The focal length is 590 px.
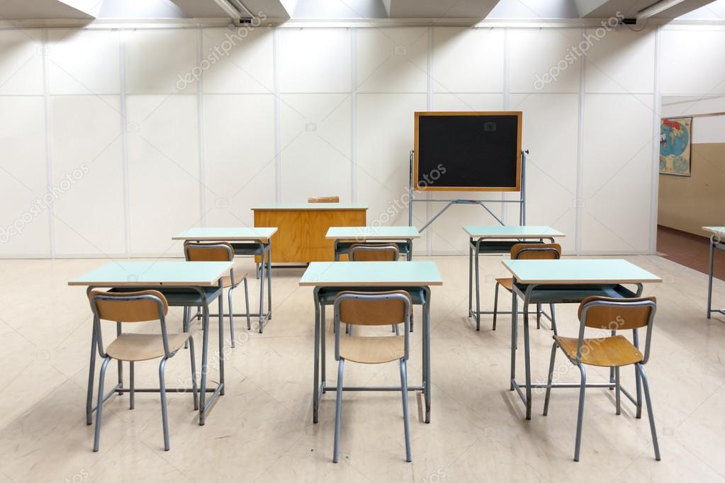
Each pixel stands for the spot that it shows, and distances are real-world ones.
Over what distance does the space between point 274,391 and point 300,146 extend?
4.86m

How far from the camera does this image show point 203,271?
3215 mm

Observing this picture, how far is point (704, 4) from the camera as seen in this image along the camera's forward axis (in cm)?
691

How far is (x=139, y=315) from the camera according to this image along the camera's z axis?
2.72m

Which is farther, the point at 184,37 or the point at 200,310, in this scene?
the point at 184,37

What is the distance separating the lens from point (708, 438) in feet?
9.27

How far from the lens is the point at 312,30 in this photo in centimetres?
767

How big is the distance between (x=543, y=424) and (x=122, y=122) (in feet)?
22.0

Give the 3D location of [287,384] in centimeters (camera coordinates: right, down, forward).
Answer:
(-45, 85, 354)

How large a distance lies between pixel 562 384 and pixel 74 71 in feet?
23.6

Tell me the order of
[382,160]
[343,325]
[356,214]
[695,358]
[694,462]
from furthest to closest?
[382,160]
[356,214]
[343,325]
[695,358]
[694,462]

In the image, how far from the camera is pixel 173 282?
2.98m

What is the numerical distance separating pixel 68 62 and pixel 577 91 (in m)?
6.61

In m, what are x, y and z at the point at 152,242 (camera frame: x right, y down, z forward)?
(-2.80, 0.01, 7.93)

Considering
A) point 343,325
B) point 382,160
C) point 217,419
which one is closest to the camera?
point 217,419

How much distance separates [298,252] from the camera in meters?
6.76

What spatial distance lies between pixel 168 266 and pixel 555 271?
2.18 m

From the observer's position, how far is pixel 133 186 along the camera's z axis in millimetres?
7840

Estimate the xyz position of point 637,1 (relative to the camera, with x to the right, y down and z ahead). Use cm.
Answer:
(321, -280, 694)

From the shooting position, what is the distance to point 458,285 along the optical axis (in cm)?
615

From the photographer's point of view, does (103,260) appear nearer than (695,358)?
No

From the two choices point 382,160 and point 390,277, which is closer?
point 390,277

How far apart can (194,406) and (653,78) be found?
712 cm
